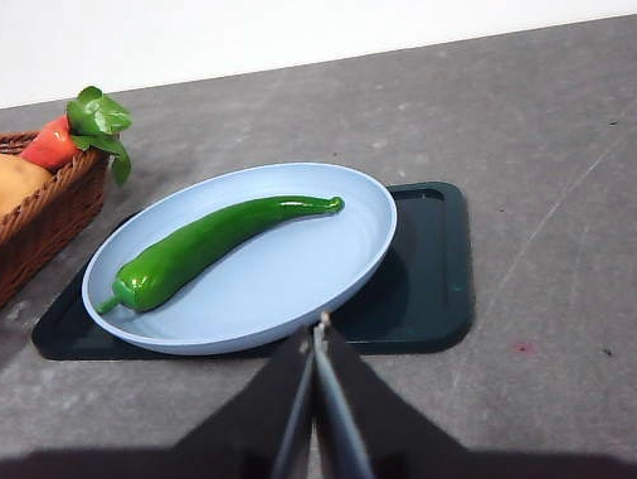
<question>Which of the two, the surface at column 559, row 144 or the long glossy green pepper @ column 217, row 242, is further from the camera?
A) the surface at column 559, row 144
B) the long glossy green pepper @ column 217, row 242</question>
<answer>A</answer>
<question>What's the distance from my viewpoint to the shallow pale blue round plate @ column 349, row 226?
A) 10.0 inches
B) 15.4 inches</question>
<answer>B</answer>
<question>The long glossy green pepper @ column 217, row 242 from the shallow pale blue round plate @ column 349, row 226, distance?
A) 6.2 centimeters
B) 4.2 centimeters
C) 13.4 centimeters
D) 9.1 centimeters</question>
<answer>D</answer>
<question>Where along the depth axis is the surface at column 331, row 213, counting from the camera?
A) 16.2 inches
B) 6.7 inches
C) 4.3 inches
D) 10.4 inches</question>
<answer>A</answer>
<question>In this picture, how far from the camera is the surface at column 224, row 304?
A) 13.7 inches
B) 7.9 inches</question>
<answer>A</answer>
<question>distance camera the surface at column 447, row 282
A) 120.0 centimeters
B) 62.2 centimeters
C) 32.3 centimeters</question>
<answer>C</answer>
